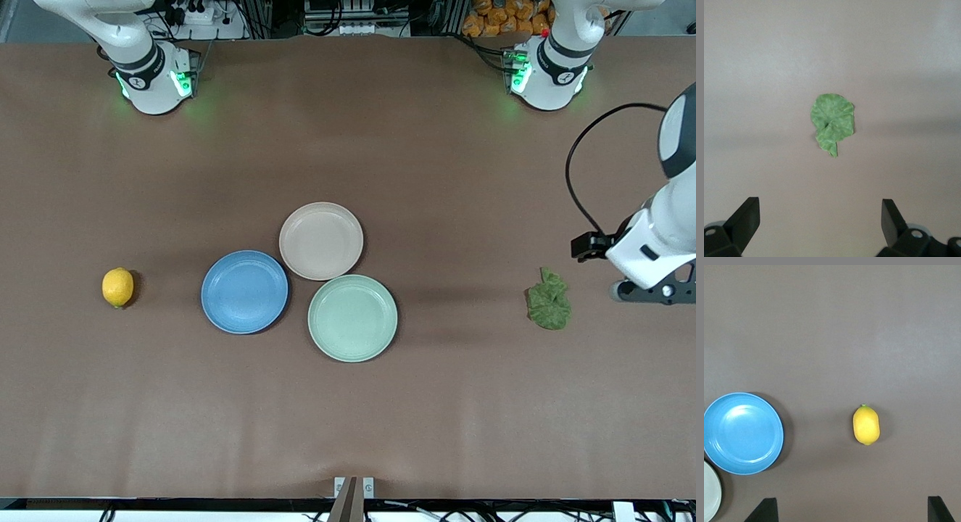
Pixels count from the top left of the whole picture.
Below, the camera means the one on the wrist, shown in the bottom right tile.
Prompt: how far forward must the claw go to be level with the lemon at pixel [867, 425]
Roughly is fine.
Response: about 40 centimeters

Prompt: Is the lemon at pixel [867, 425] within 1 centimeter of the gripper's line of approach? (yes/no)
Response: no

